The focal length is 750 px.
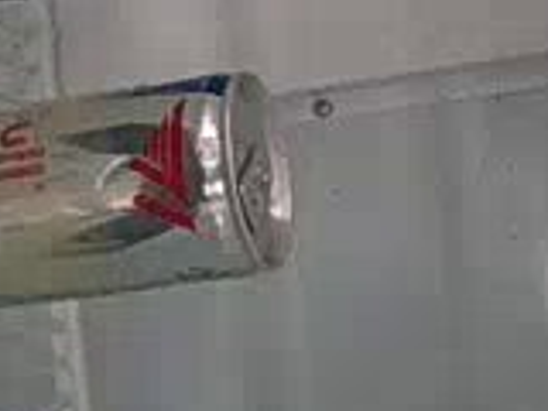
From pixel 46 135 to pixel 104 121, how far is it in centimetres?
1.5

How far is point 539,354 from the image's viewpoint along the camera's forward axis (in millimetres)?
317

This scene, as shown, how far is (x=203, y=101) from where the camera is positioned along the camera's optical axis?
17.4 centimetres

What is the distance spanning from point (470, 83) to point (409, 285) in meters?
0.093

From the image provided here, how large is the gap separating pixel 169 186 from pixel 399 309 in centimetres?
18.8

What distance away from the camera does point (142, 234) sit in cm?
17.4

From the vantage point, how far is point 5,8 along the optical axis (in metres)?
0.358

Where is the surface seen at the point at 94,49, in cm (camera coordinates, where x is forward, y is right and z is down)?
(35.4, -8.5, -7.4)

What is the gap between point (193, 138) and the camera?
17.0 centimetres

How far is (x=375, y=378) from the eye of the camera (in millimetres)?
334

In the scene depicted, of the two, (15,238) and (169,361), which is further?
(169,361)

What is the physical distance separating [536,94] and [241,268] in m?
0.197

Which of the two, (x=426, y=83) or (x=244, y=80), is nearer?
(x=244, y=80)

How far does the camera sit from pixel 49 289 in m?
0.188

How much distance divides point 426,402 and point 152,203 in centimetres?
20.3

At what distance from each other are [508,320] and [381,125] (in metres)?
0.103

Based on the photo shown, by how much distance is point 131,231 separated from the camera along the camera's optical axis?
174mm

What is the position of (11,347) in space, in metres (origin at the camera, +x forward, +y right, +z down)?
(0.358, -0.125, 0.068)

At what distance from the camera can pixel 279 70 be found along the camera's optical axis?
332 millimetres

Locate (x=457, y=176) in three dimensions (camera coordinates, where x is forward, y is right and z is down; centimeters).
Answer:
(32.7, 8.1, -1.3)

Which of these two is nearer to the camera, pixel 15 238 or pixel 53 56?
pixel 15 238
